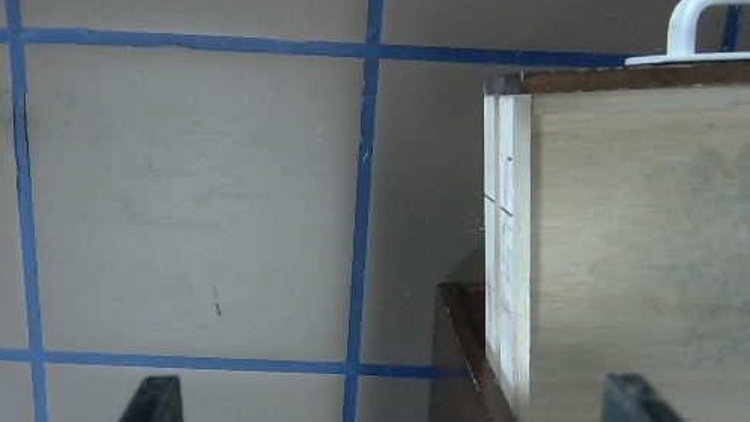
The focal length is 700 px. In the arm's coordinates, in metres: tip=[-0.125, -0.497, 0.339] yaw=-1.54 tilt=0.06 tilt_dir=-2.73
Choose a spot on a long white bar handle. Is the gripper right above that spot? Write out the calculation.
Long white bar handle: pixel (681, 32)
Spot straight below the gripper: (357, 141)
Gap right in the image: about 0.147 m
Gap up in the image: about 0.071 m
Image right, in the arm's axes = (cos(yaw), sin(yaw)) = (cos(-1.54), sin(-1.54)) = (0.031, -1.000)
Image up, in the arm's axes = (-sin(yaw), cos(yaw)) = (1.000, 0.031)
Move = gap right * image right + gap up * image up = 0.147 * (0.031, -1.000) + 0.071 * (1.000, 0.031) = (0.076, -0.145) m
Target = tip + move = (-0.125, -0.497) + (0.076, -0.145) = (-0.049, -0.642) m
Length of the move = sqrt(0.076^2 + (-0.145)^2) = 0.164 m
Lined up (within 0.02 m)? 0.164 >= 0.02, so no
